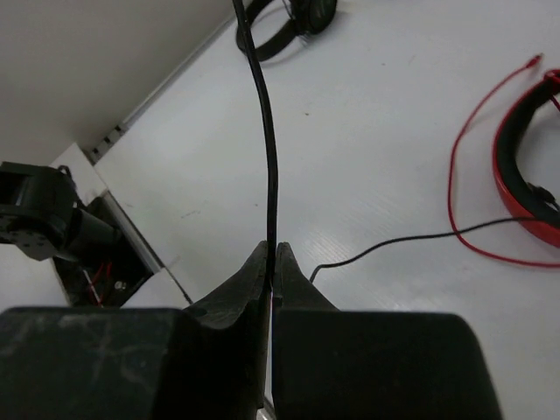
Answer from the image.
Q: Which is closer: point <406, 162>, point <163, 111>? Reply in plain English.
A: Of the two, point <406, 162> and point <163, 111>, the one nearest the camera is point <406, 162>.
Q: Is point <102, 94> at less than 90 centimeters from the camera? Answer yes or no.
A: yes
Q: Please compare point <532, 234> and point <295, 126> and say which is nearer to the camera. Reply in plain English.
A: In this photo, of point <532, 234> and point <295, 126>, the one closer to the camera is point <532, 234>.
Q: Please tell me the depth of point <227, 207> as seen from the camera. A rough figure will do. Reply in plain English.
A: The depth of point <227, 207> is 41 centimeters.
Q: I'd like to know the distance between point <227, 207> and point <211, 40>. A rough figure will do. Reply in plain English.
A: Between point <227, 207> and point <211, 40>, the distance is 41 centimeters.
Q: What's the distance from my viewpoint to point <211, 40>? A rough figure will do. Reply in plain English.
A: From where the picture was taken, point <211, 40> is about 66 centimeters away.
